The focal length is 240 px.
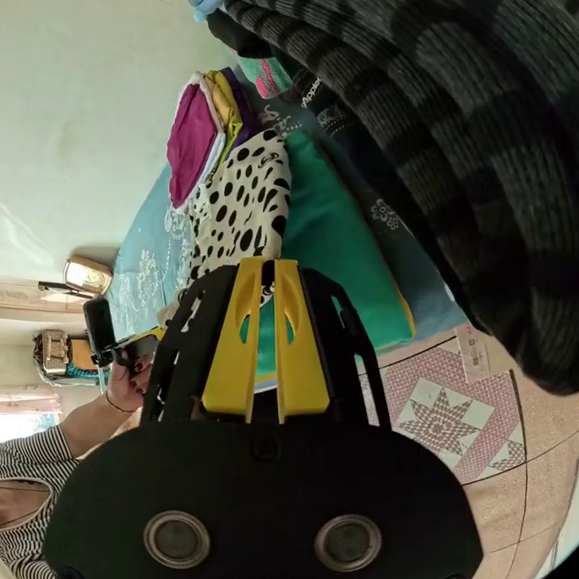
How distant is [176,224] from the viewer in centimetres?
105.7

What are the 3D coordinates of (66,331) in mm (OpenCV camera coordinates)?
(-3609, 806, 2767)

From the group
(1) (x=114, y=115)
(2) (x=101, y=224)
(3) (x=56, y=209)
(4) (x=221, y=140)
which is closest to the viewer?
(4) (x=221, y=140)

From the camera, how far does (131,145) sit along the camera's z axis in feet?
3.222

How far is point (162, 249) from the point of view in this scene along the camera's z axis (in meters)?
1.145

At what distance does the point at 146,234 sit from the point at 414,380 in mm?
1738

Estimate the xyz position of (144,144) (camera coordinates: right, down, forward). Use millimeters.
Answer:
(-812, -810, 1019)

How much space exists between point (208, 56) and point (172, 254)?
1.009 metres

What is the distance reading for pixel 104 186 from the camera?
112.4 centimetres

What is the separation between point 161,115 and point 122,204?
2.360 ft

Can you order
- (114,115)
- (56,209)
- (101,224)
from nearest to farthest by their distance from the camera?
(114,115) < (56,209) < (101,224)

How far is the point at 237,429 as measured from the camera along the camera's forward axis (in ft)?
0.168

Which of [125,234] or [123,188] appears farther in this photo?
[125,234]

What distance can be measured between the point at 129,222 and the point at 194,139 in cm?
120.2

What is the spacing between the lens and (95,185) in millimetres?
1085

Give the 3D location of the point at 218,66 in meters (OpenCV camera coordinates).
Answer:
(-0.319, -1.072, 0.787)

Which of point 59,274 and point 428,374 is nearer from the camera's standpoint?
point 428,374

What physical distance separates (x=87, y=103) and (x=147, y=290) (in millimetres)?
1105

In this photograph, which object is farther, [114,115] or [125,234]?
[125,234]

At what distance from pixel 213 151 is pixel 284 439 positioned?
28.82 inches

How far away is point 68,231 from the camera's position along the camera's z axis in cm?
126.8

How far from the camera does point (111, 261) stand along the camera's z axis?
1.798 m

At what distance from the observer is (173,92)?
82.6cm
